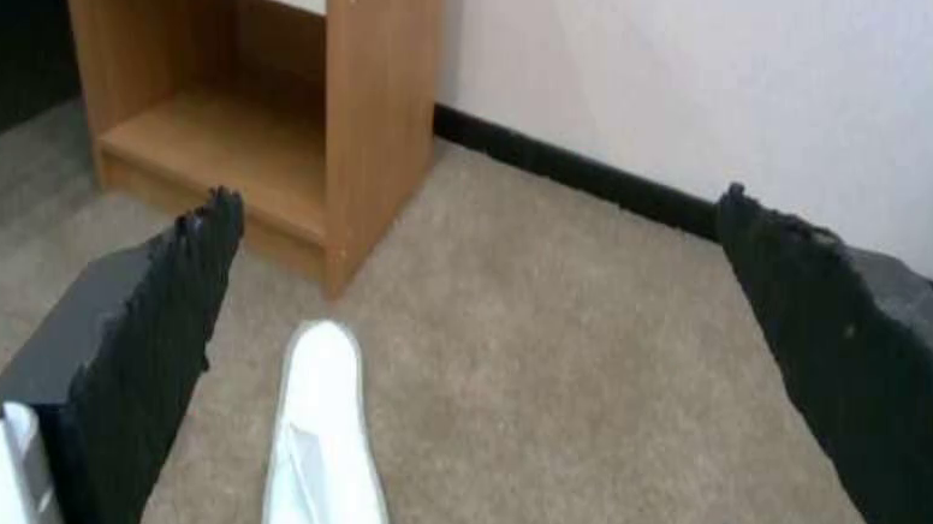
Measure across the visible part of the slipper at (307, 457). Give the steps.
True size ≈ 9.4 cm
Endpoints: (269, 457), (372, 457)
Size in the image = 372 − 269 = 103 px
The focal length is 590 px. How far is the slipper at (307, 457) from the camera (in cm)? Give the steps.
Depth = focal length × true size / size in the image = 590 × 9.4 / 103 = 53.8 cm
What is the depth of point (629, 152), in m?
0.918
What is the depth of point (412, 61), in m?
0.805
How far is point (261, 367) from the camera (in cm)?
64.7
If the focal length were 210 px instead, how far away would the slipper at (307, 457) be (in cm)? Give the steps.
Depth = focal length × true size / size in the image = 210 × 9.4 / 103 = 19.2 cm
